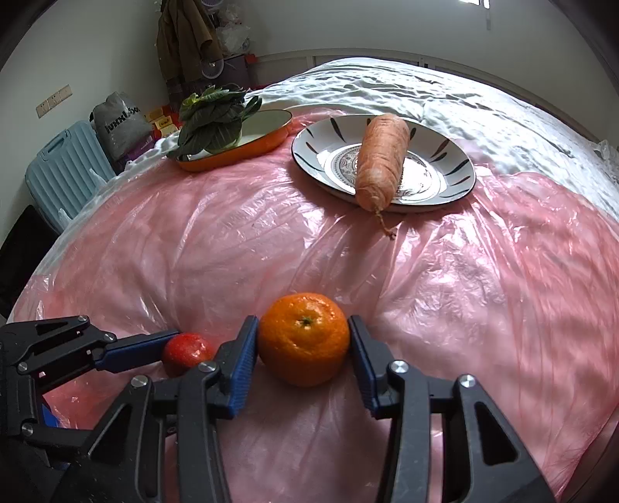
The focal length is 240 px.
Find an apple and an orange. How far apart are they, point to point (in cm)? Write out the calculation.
Apple: at (187, 352), depth ~ 10.1 cm
Orange: at (304, 339), depth ~ 9.3 cm
Difference in the image plane ~ 5.9 cm
Depth difference = 10.1 - 9.3 = 0.8 cm
Straight-line distance = sqrt(difference in the image plane**2 + depth difference**2) = sqrt(5.9**2 + 0.8**2) = 6.0 cm
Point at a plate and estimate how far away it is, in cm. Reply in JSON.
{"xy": [457, 174], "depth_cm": 19.6}
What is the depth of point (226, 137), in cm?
25.4
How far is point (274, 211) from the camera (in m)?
0.174
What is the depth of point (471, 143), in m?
0.226
